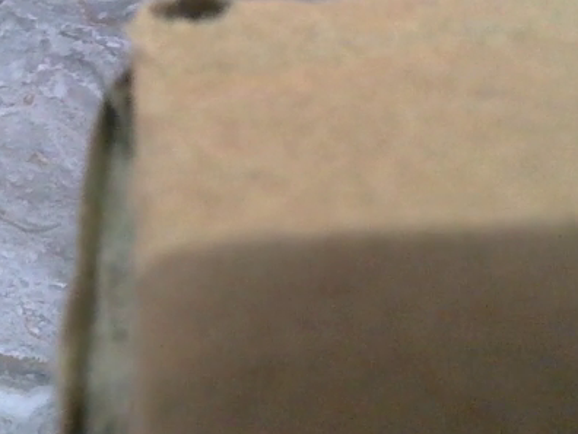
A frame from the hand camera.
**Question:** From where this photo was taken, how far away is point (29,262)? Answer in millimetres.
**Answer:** 342 mm.

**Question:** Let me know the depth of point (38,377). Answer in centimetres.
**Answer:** Roughly 32.0 cm.

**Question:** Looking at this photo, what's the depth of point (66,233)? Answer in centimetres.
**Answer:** 35.1 cm, roughly.

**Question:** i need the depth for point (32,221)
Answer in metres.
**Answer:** Roughly 0.351 m from the viewpoint.

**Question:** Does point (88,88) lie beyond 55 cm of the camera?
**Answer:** No

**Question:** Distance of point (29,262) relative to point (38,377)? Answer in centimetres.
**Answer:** ~6.9 cm

